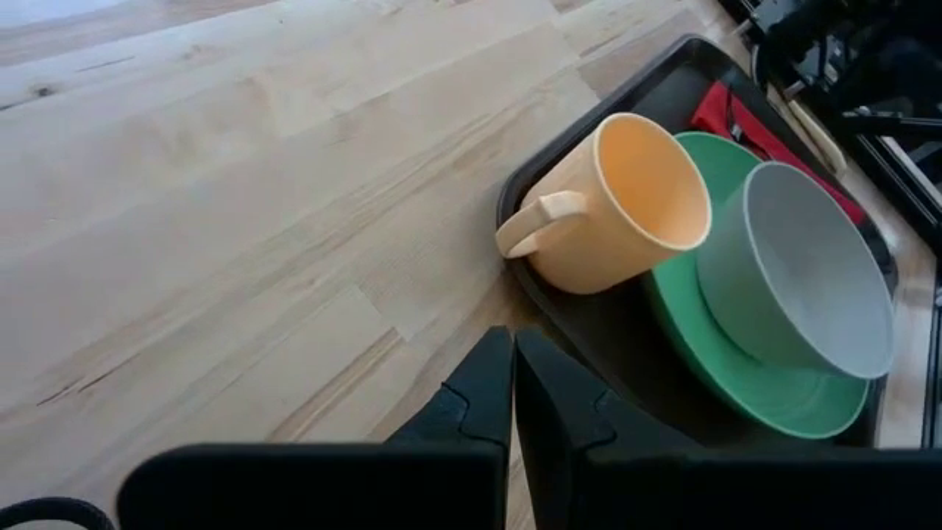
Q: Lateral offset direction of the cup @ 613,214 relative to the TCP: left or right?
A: Right.
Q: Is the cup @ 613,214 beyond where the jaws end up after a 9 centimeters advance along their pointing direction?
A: Yes.
